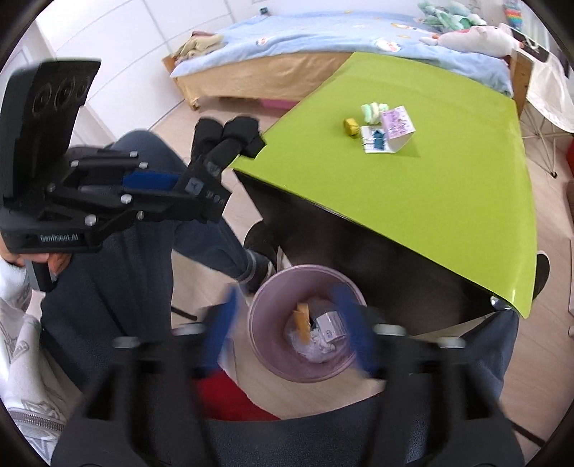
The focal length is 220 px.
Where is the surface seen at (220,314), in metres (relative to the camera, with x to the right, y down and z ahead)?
(-0.029, 0.036, 0.090)

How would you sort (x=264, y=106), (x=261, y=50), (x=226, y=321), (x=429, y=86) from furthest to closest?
1. (x=264, y=106)
2. (x=261, y=50)
3. (x=429, y=86)
4. (x=226, y=321)

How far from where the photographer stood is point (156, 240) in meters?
0.24

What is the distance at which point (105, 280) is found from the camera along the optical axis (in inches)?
5.80

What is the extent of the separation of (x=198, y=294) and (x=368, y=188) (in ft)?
2.03

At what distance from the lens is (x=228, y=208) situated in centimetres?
81.9

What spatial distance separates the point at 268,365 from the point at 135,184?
1.075 ft

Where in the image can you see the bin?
(305,323)

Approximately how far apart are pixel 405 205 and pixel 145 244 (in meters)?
0.29

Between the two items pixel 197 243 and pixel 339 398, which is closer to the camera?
pixel 197 243

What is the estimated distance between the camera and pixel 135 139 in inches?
9.15

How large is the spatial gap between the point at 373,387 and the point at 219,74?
4.784ft

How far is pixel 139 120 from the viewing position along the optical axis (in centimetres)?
143.3

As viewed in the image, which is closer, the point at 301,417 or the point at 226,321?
the point at 226,321

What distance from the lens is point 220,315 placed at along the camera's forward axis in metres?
0.09

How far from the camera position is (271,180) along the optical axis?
0.27m

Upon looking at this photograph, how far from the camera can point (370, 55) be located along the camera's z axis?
451mm

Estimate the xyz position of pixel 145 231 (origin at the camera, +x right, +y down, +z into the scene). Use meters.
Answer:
(-0.162, -0.001, 0.215)
